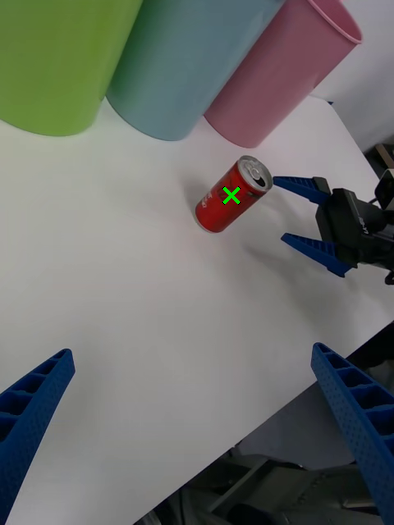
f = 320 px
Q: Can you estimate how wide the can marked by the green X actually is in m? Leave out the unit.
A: 0.050
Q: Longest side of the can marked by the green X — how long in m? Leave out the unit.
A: 0.112
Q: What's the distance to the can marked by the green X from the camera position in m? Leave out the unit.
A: 0.387
